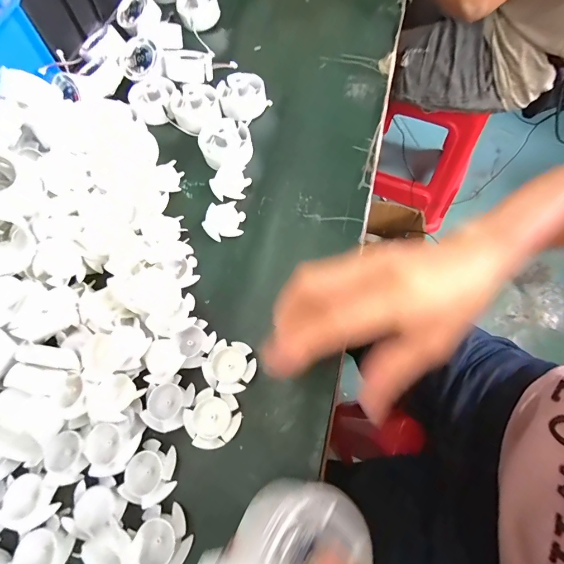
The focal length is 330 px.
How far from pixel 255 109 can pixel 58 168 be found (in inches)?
8.46

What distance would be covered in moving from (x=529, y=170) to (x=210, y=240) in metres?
1.297

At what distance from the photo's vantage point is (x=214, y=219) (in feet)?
1.071

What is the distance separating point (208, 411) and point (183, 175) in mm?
244

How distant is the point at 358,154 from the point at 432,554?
0.463m

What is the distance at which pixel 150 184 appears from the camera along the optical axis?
0.342 m

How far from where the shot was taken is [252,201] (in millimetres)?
342

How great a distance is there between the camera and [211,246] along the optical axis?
32.5cm

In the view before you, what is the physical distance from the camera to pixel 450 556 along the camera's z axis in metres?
0.385

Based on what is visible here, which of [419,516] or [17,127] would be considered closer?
[17,127]

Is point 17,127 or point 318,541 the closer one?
point 318,541

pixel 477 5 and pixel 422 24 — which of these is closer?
pixel 477 5

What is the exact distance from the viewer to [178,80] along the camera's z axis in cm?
39.5

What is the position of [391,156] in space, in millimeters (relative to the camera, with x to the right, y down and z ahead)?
(443, -510, 1316)

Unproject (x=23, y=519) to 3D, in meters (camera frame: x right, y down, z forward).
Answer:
(-0.179, 0.164, 0.239)

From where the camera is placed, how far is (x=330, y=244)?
320mm

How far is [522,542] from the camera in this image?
252mm

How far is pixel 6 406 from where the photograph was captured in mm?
223

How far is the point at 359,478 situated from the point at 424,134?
120.4cm

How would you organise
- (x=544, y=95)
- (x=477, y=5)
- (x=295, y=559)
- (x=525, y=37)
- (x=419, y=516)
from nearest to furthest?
1. (x=295, y=559)
2. (x=419, y=516)
3. (x=477, y=5)
4. (x=525, y=37)
5. (x=544, y=95)

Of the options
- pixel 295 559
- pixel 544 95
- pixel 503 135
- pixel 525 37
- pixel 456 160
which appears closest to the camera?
pixel 295 559

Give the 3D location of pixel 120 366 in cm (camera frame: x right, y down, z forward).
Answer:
(-12.7, 6.6, 26.7)

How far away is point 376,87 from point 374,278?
1.065 feet
